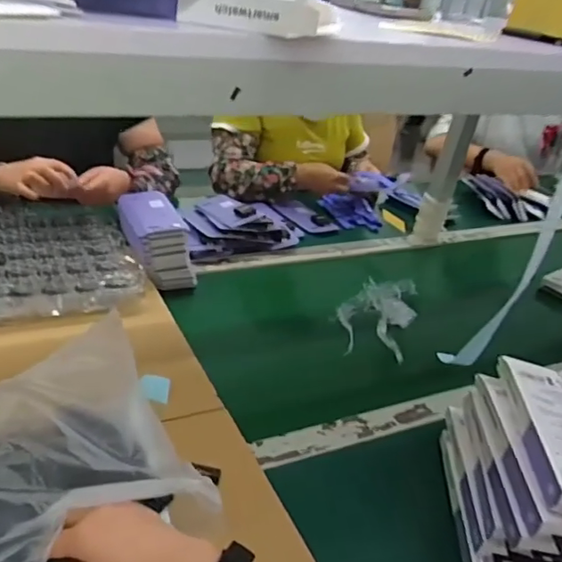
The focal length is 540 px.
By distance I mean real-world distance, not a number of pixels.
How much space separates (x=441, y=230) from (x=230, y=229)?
503mm

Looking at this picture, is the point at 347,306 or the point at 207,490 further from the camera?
the point at 347,306

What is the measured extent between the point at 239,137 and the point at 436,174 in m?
0.464

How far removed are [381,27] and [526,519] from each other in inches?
19.87

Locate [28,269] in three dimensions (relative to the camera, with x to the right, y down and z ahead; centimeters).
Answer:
(-39.6, -1.9, 81.5)

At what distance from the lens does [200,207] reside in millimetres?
1165

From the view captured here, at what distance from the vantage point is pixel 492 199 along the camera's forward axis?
1.572 meters

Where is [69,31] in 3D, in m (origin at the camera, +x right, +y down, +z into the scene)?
(-0.138, -0.162, 0.347)

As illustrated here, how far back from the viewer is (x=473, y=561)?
0.547 m

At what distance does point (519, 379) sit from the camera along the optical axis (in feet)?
1.927

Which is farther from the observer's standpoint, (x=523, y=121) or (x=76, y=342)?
(x=523, y=121)

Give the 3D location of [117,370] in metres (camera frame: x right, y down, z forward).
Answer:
(-0.180, 0.099, 0.577)

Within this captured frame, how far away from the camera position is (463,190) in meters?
1.695

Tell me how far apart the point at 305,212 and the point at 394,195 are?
12.66 inches

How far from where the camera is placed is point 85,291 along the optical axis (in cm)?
79.3

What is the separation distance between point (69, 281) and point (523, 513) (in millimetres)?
649

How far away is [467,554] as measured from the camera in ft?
1.823

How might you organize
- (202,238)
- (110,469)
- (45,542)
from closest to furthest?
(45,542)
(110,469)
(202,238)

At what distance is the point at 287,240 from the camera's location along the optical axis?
1.145 m

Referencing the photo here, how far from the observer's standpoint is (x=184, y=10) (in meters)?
0.413

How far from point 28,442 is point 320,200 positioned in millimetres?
1087

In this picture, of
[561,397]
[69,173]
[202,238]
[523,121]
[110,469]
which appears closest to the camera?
[110,469]
